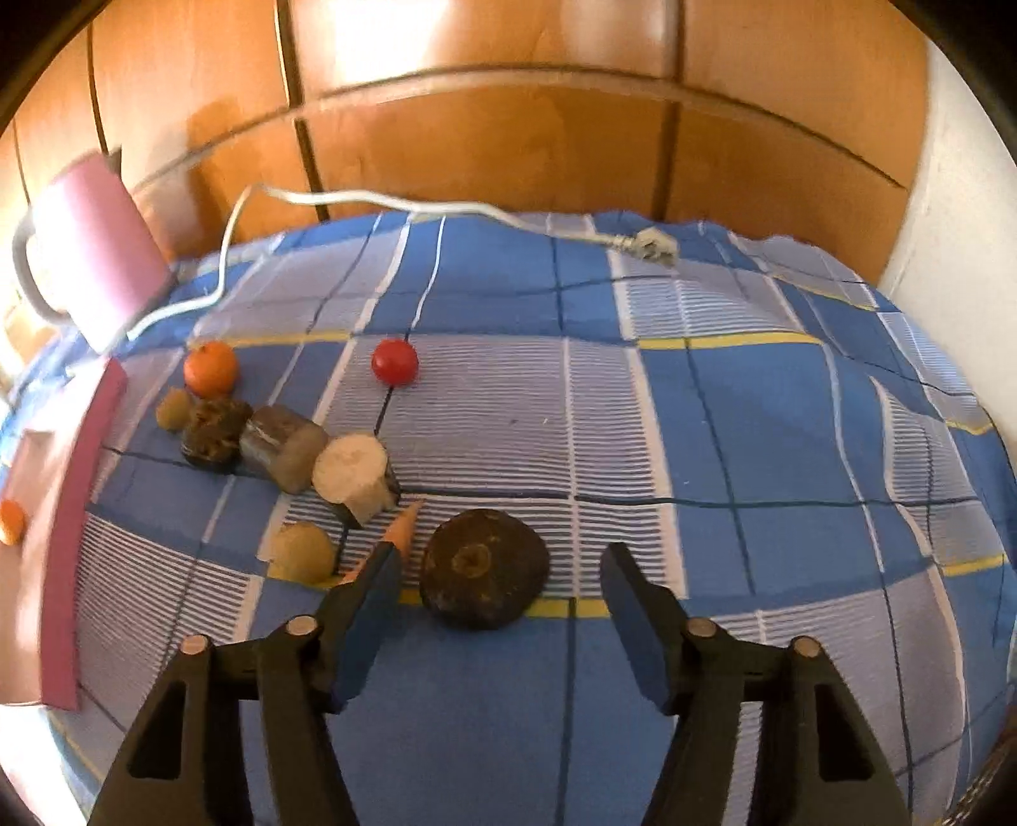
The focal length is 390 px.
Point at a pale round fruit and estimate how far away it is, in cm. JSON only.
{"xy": [303, 551], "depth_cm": 12.9}
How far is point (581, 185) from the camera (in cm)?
34.5
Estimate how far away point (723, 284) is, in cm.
27.3
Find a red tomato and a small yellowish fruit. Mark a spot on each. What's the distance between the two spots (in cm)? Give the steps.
Red tomato: at (395, 361), depth ≈ 19.9 cm
Small yellowish fruit: at (173, 408), depth ≈ 18.3 cm
Offset across the image ≈ 15.3 cm
Depth offset = 19.9 - 18.3 = 1.6 cm
Straight-line distance = sqrt(offset across the image^2 + depth offset^2) = sqrt(15.3^2 + 1.6^2) = 15.4 cm
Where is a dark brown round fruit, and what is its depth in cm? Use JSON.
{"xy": [486, 567], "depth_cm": 12.3}
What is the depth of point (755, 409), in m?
0.191
